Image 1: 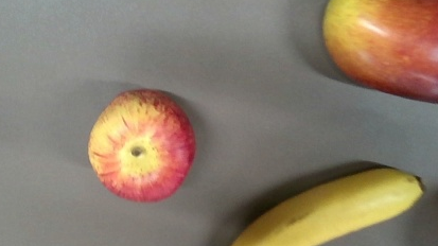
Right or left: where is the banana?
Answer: right
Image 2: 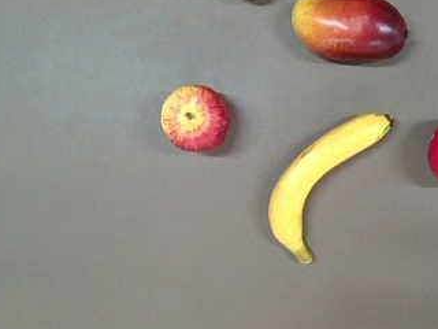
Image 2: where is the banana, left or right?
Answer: right
